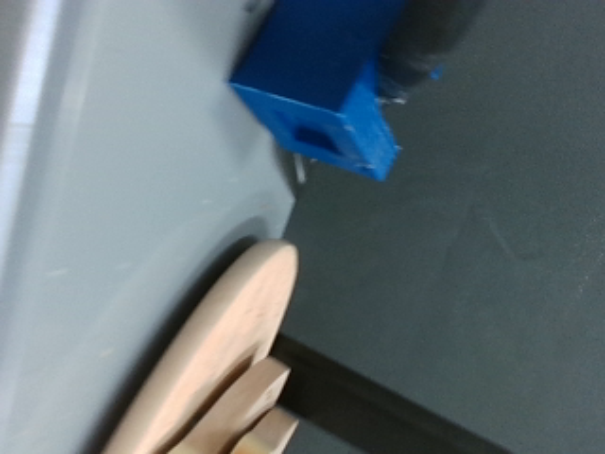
Taking depth into account, the point at (110, 224) and the point at (507, 182) are 30.8 cm apart.
Taking depth into account, the point at (456, 366) and the point at (69, 286) are 34.9 cm apart.
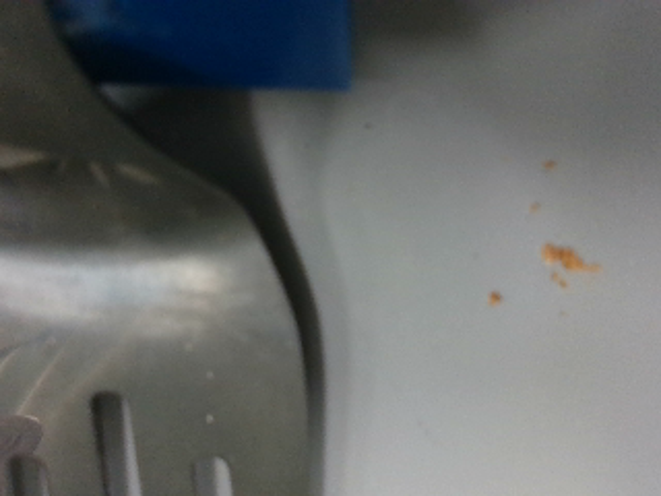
Taking depth into account, the point at (575, 441) and the point at (540, 153) are 3.4 cm apart.
Taking depth into account, the point at (211, 211) and the point at (405, 116) are 2.4 cm apart.
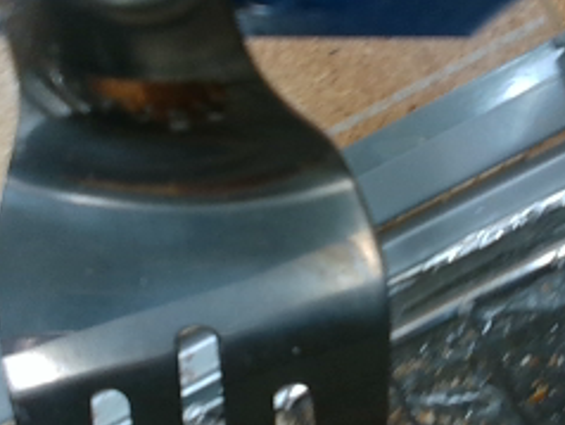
Taking depth into account, the point at (528, 364) and the point at (554, 29) are 12.3 cm apart.
Taking depth into account, the point at (549, 136) and the point at (530, 307) are 4.6 cm apart.
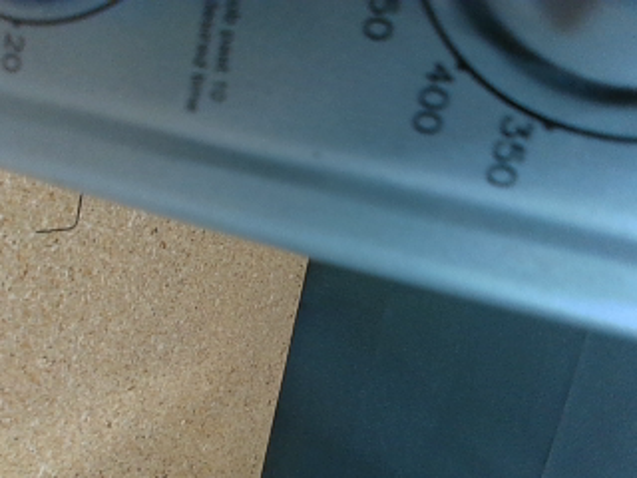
Taking depth into account, the point at (178, 445) and the point at (217, 447) are 5.1 cm apart.
Taking depth into account, the point at (92, 385) and the point at (353, 359) are 21.1 cm apart.
